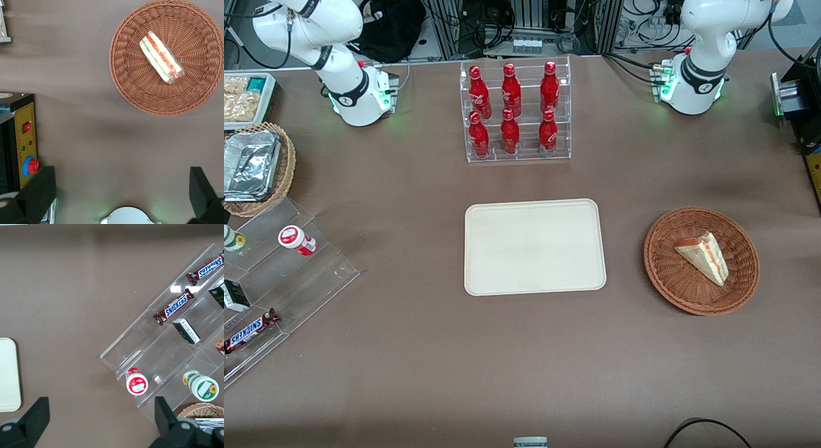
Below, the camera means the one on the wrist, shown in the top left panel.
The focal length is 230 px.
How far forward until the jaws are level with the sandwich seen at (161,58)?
It's 38.5 cm.
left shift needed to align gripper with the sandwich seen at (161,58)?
no
